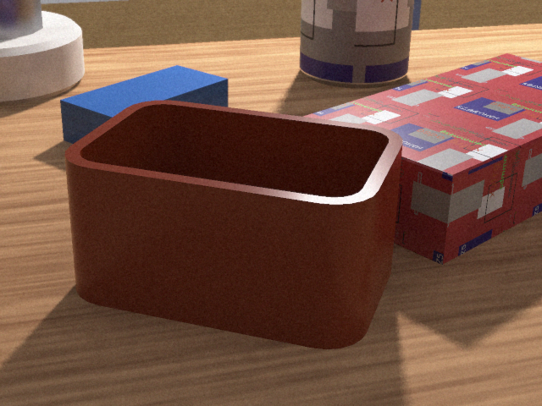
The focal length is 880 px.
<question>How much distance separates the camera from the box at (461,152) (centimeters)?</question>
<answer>36.6 cm.</answer>
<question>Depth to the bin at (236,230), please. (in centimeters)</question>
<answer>29.6 cm.</answer>
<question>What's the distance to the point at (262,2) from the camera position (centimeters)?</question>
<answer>493.0 cm.</answer>
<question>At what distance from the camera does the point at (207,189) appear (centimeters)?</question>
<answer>29.3 cm.</answer>
